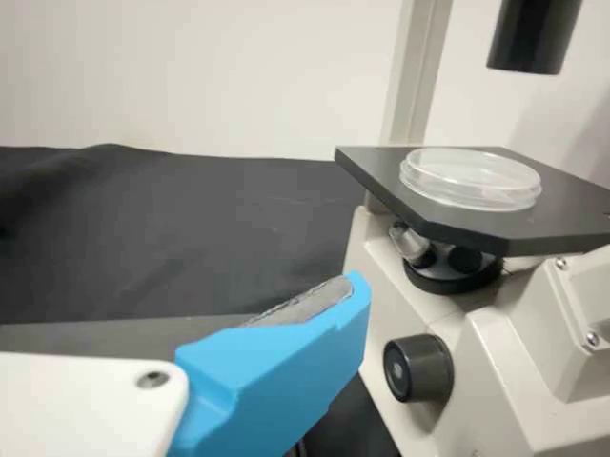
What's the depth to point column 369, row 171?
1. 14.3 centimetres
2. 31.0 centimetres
2
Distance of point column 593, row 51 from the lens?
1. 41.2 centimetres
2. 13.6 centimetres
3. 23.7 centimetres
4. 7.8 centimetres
1
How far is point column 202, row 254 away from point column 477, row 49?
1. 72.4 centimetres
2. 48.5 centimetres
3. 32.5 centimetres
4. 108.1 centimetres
1
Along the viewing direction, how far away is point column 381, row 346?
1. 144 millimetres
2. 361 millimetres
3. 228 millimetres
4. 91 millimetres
2
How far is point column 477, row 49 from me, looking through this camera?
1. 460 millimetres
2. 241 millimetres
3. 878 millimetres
3
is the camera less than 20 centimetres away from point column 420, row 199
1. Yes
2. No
2
